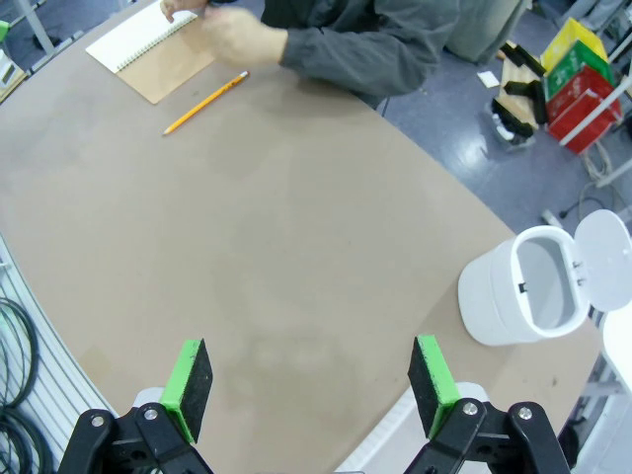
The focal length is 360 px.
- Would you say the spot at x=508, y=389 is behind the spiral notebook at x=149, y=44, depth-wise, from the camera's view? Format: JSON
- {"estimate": false}
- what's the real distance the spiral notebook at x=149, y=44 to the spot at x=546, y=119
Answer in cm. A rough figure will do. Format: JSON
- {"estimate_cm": 205}
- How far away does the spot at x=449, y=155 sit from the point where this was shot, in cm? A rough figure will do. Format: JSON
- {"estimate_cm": 163}
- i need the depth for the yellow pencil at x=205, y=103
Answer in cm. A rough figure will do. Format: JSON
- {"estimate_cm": 53}
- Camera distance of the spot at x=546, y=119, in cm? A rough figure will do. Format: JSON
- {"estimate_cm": 170}
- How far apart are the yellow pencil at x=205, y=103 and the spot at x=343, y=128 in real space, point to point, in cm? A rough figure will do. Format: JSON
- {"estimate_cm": 23}
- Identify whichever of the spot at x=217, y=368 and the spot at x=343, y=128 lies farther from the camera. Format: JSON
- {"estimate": "spot at x=343, y=128"}
